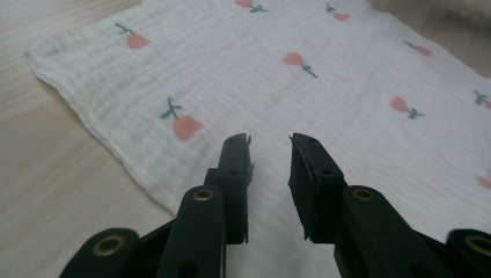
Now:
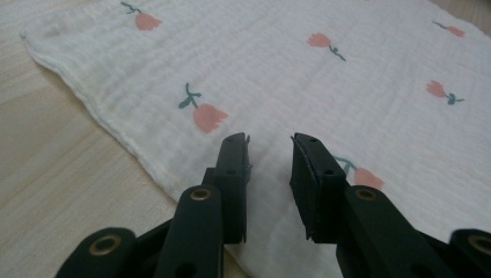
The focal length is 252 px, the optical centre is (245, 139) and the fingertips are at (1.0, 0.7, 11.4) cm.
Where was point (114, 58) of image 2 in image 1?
[105, 74]
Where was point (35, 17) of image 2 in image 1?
[37, 38]
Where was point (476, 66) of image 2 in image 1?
[439, 84]
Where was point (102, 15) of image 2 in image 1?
[97, 35]
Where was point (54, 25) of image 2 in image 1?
[54, 44]
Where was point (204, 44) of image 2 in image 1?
[188, 62]
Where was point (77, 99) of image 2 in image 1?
[71, 110]
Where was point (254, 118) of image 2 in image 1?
[228, 129]
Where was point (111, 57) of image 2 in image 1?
[103, 73]
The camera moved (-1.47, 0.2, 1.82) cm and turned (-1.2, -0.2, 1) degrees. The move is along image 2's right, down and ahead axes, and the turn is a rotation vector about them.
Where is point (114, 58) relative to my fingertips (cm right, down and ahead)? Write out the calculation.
Same point in image 1: (105, 74)
Lens distortion: small
Without the rotation = (105, 74) rotated by (1.2, 0.2, -1) degrees = (104, 71)
Disparity in y = 71 - 58 = 13 px
Pixels from centre = 71 - 139 = -68 px
Depth = (focal length * move down - pixels from centre * move ahead) / disparity = (252 * 0.2 - (-68) * 1.82) / 13 = (50.4 - (-123.76)) / 13 = 174.16 / 13 = 13.4 cm
Right of the camera = (x - centre x) * depth / focal length = (114 - 245) * 13.4 / 252 = -7.0 cm
Down from the camera = (y - centre y) * depth / focal length = (58 - 139) * 13.4 / 252 = -4.3 cm
From the fingertips = (right, down, depth) - fingertips = (-7.0, -4.3, 13.4) - (1.0, 0.7, 11.4) = (-8.0, -5.0, 2.0) cm
Would the fingertips close on that exact spot? no
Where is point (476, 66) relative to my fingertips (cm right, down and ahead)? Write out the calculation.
Same point in image 1: (439, 84)
Lens distortion: small
Without the rotation = (439, 84) rotated by (1.2, 0.2, -1) degrees = (440, 75)
Disparity in x = 440 - 476 = -36 px
Pixels from centre = 440 - 245 = 195 px
Depth = (focal length * move right - pixels from centre * move ahead) / disparity = (252 * (-1.47) - 195 * 1.82) / (-36) = (-370.44 - 354.9) / (-36) = -725.34 / (-36) = 20.1 cm
Right of the camera: about 18.6 cm
Down from the camera: about -5.8 cm
From the fingertips = (right, down, depth) - fingertips = (18.6, -5.8, 20.1) - (1.0, 0.7, 11.4) = (17.6, -6.5, 8.7) cm
Would the fingertips close on that exact spot? no
